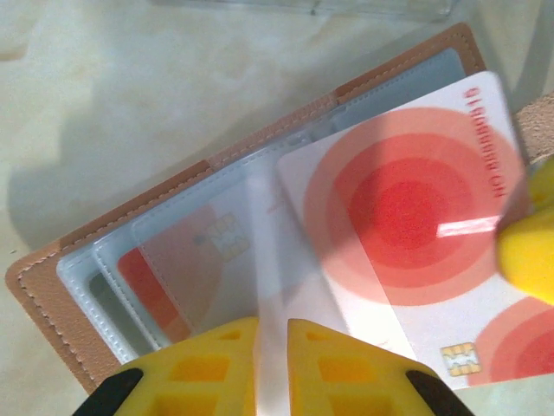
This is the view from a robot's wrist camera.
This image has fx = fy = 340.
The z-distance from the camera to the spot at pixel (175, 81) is 0.10m.
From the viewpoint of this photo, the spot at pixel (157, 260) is 0.09m away.
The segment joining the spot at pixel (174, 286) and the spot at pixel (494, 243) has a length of 0.08m.
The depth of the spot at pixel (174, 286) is 0.09m.
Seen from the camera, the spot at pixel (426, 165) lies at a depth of 0.08m.
